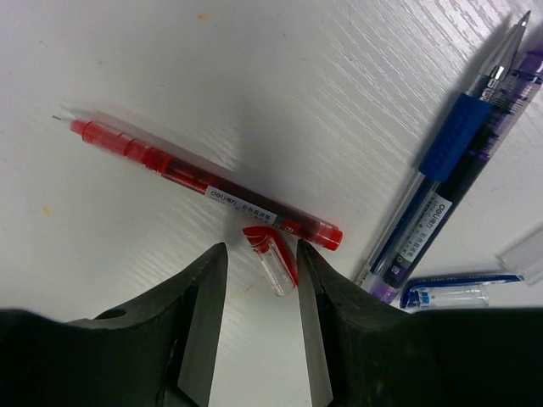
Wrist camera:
Estimate the real-world distance between the spot at pixel <380, 83> and the spot at pixel <306, 127>. A rough figure will do. Don't use digits. Three centimetres
Using depth, how far is the spot at pixel <463, 205> from the spot at pixel <226, 117>? A rough figure will do. Don't use digits. Ten centimetres
Is the spot at pixel <412, 232> less than 6 centimetres from the camera? Yes or no? No
From the camera, how far is the spot at pixel <275, 69>? A rough figure will do. Don't use digits. Twelve centimetres
Is the spot at pixel <380, 83> at less than 8 centimetres from the camera? Yes or no? No
What's the z-distance of the spot at pixel <463, 205> from the camera? A rough figure will do. Don't use digits. Thirteen centimetres
Under 9 centimetres from the camera, the spot at pixel <306, 127>? Yes or no? No
How far away from the viewer does the spot at pixel <226, 117> sit? A rough figure will do. Don't use digits. Thirteen centimetres
